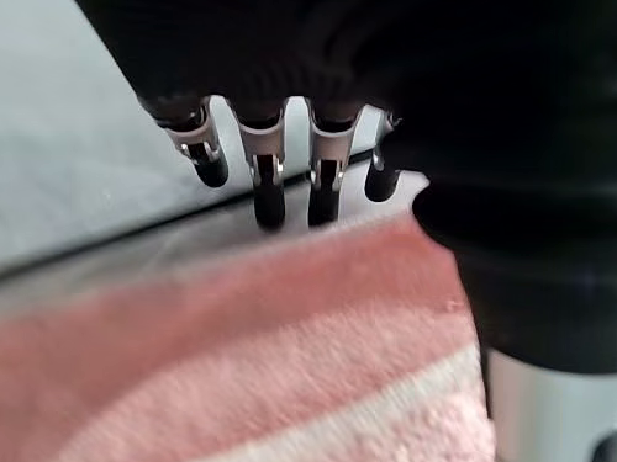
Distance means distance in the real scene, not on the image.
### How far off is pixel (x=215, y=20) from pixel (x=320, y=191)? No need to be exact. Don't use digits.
One hundred thirty-three millimetres.

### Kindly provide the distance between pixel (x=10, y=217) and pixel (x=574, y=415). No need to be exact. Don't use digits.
Two hundred sixty-three millimetres.

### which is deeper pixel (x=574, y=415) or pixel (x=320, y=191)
Pixel (x=320, y=191).

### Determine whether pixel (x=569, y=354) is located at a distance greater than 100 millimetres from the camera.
No.

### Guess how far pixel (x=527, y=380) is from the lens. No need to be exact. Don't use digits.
Sixty-eight millimetres.

